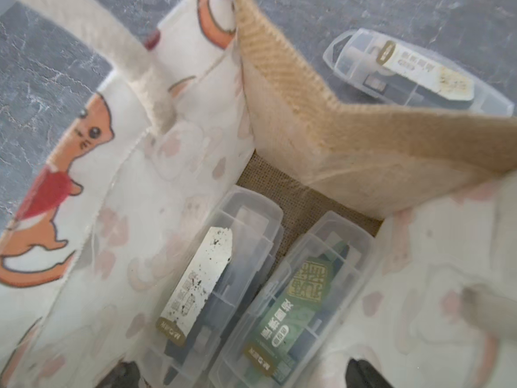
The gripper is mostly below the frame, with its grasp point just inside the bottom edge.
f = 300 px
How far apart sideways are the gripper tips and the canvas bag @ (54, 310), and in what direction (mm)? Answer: Estimate: 74 mm left.
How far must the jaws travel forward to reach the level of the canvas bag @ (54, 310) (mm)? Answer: Approximately 24 mm.
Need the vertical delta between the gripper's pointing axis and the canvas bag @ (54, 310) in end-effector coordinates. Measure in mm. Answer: The canvas bag @ (54, 310) is 2 mm up.
